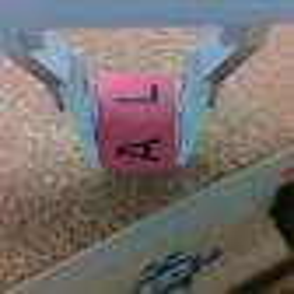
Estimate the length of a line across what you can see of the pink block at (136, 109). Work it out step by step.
True size ≈ 4.7 cm
Endpoints: (136, 75), (136, 169)
Size in pixels = 169 - 75 = 94 px
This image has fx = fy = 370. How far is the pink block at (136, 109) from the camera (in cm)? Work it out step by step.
Depth = focal length × true size / size in pixels = 370 × 4.7 / 94 = 18.5 cm
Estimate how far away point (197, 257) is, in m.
0.263
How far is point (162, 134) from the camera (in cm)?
17.4
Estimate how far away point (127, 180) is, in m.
0.196
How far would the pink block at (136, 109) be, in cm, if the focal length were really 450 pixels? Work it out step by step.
Depth = focal length × true size / size in pixels = 450 × 4.7 / 94 = 22.5 cm
